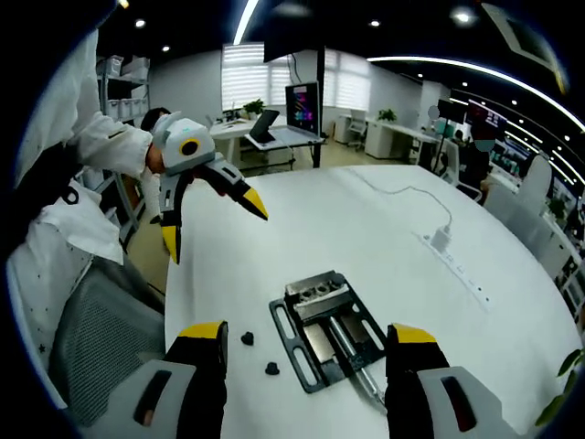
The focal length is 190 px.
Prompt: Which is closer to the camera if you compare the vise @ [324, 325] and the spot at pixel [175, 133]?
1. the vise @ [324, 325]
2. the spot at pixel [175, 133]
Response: 2

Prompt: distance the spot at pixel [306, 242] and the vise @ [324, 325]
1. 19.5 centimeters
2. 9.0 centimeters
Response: 1

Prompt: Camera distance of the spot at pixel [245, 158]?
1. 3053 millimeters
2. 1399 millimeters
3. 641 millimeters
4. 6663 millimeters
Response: 1

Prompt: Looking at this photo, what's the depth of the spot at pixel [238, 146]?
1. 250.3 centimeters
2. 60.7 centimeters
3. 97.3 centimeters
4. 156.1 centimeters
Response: 1

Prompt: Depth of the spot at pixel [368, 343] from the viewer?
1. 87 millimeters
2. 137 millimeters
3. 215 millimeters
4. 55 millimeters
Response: 3

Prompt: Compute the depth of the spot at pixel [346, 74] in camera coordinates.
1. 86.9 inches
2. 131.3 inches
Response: 2

